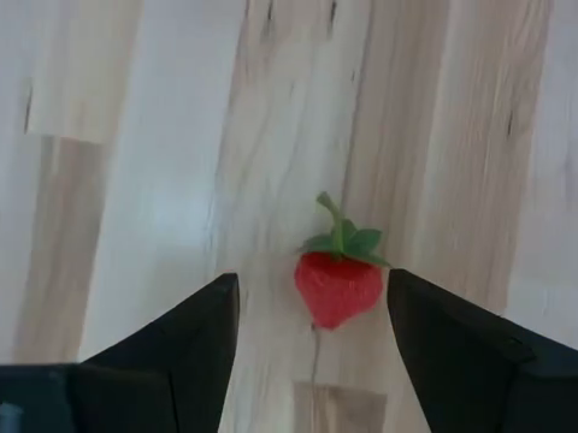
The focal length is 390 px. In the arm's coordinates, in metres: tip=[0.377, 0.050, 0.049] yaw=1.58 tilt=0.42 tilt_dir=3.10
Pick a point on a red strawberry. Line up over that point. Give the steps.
Red strawberry: pixel (337, 276)
Where the gripper would land: (302, 278)
Offset right in the image ~ 0.012 m
Offset up in the image ~ 0.001 m
Image right, in the arm's axes = (cos(yaw), sin(yaw)) = (cos(1.58), sin(1.58)) = (-0.009, 1.000)
Image up, in the arm's axes = (-sin(yaw), cos(yaw)) = (-1.000, -0.009)
Move = offset right * image right + offset up * image up = 0.012 * (-0.009, 1.000) + 0.001 * (-1.000, -0.009) = (-0.001, 0.012) m
New position = tip + move = (0.377, 0.050) + (-0.001, 0.012) = (0.376, 0.062) m
Distance to move = sqrt((-0.001)**2 + 0.012**2) = 0.012 m
Lined up already (within 0.02 m)? 0.012 < 0.02, so yes
